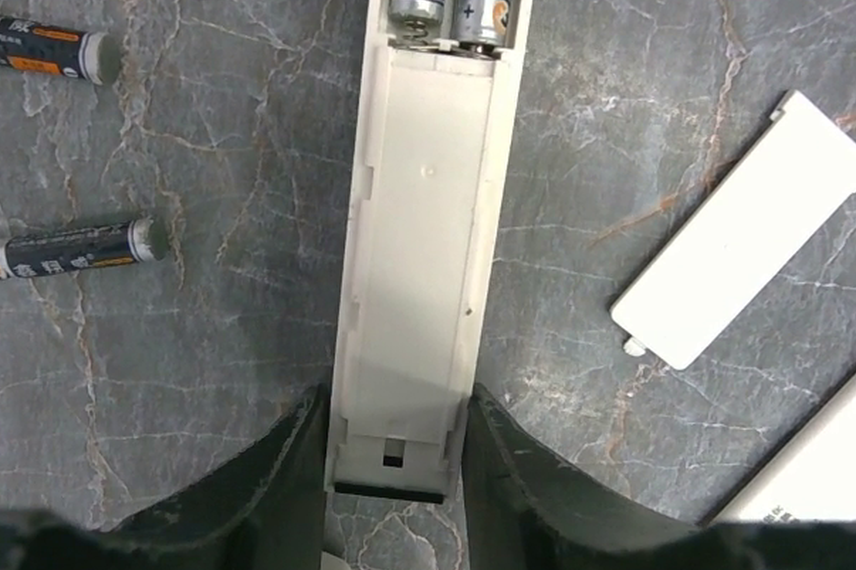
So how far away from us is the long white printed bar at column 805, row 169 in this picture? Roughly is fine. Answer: about 5 in
